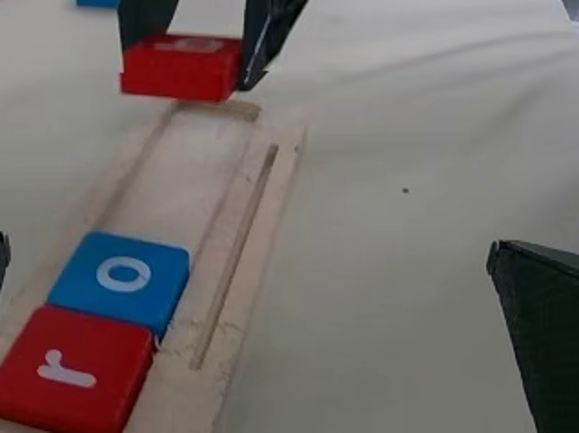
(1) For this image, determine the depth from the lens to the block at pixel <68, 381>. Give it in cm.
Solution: 17.4 centimeters
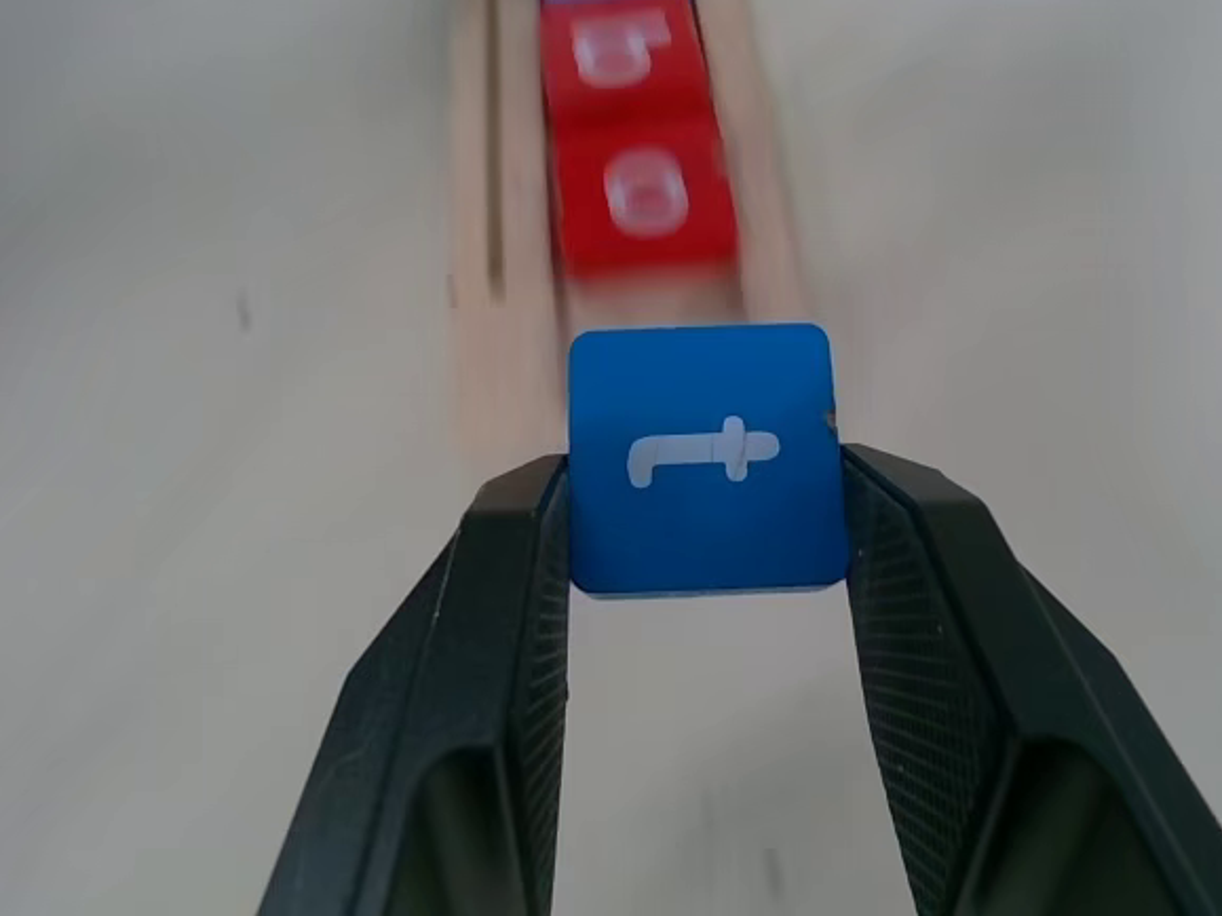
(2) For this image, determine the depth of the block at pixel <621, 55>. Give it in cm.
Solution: 16.6 centimeters
